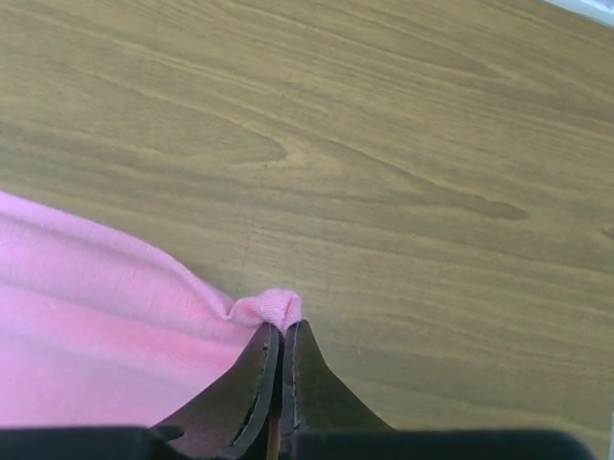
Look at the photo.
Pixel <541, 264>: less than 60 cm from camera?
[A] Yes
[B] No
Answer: [A]
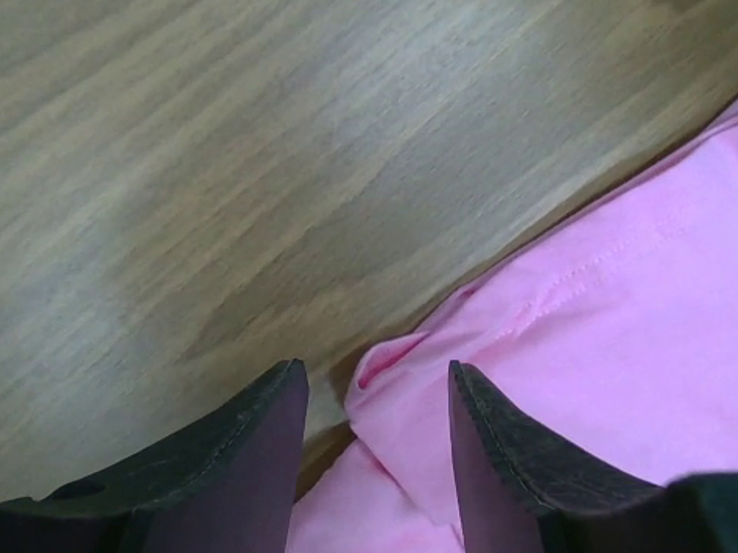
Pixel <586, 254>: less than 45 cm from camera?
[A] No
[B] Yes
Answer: [B]
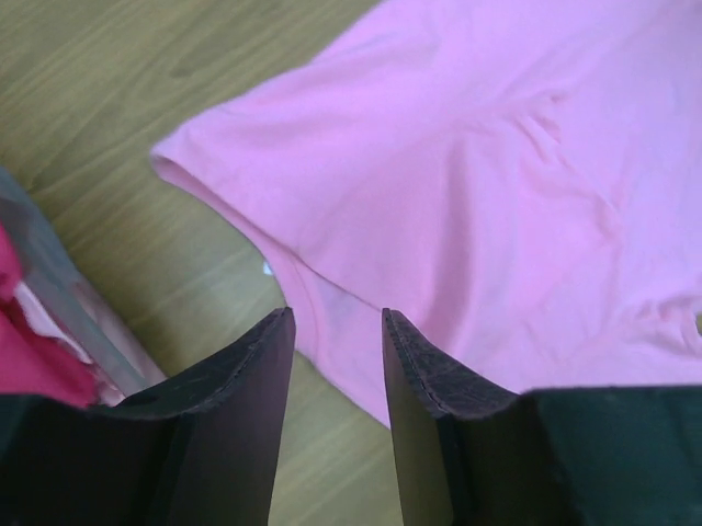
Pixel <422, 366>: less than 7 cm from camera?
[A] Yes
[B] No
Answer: [B]
